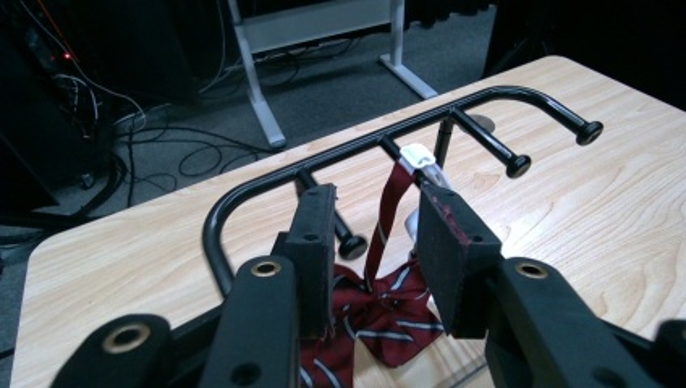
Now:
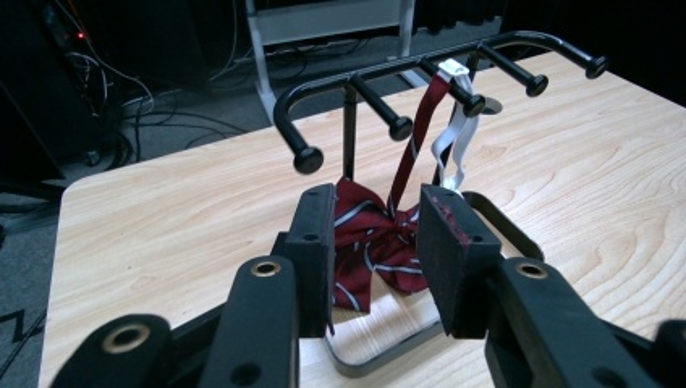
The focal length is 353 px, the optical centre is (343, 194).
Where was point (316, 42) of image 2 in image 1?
[307, 45]
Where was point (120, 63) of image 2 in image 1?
[109, 81]
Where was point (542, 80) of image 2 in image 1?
[525, 161]
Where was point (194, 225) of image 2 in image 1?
[167, 287]
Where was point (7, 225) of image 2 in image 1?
[4, 256]
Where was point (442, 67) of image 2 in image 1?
[404, 154]
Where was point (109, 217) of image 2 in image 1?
[77, 282]
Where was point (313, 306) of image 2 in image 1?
on the gripper
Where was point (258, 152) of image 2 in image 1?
hidden
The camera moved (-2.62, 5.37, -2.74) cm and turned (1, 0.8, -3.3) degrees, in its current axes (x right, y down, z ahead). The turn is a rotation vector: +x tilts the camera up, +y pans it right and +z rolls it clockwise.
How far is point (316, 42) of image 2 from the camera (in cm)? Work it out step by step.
In image 1: (307, 45)
Lens distortion: small
Corrected for the turn = (307, 45) rotated by (-1, -0.8, 3.3) degrees = (311, 50)
Disparity in y = 50 - 42 = 8 px, too small to triangulate
Depth ≈ 203.3 cm
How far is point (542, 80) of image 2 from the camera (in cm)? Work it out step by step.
In image 1: (525, 161)
Lens distortion: small
Corrected for the turn = (525, 161) rotated by (-1, -0.8, 3.3) degrees = (520, 178)
Disparity in y = 178 - 80 = 98 px
Pixels from centre = 178 - 194 = -16 px
Depth = (focal length × move down - pixels from centre × move ahead) / disparity = (353 × 5.37 - (-16) × (-2.74)) / 98 = (1895.61 - 43.84) / 98 = 1851.77 / 98 = 18.9 cm
